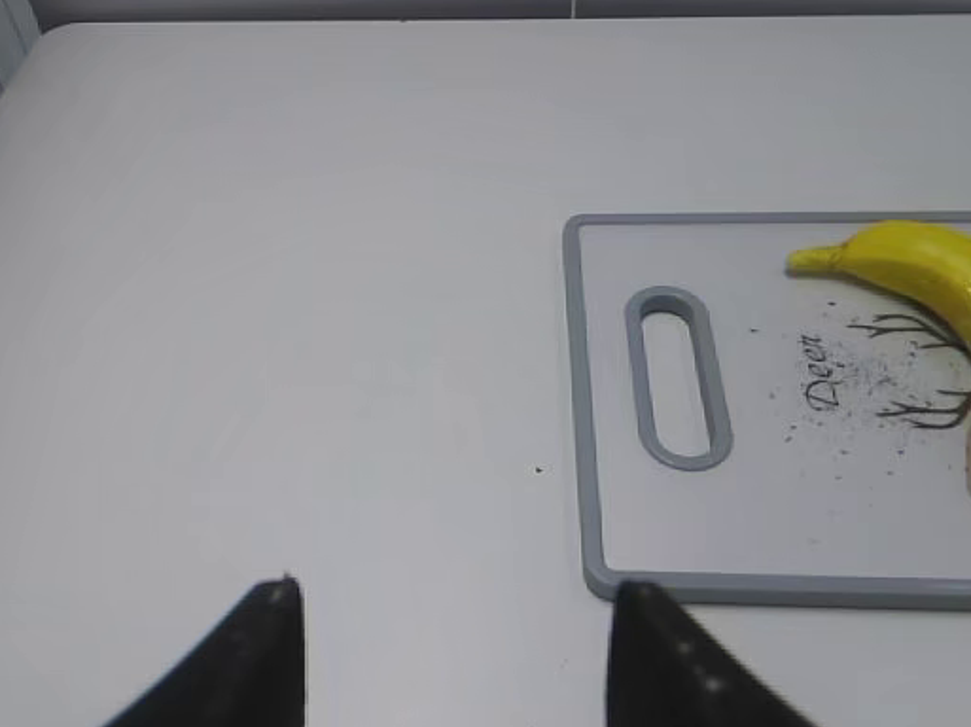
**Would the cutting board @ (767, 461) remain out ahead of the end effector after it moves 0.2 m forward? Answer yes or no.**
yes

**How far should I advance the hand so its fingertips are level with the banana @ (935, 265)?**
Close to 32.7 cm.

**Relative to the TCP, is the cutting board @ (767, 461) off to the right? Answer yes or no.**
yes

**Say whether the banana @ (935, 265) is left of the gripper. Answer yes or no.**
no

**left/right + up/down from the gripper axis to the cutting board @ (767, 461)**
Go 13.7 cm to the right and 9.0 cm down.

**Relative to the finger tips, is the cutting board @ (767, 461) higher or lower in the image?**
In the image, the cutting board @ (767, 461) appears higher than the finger tips.

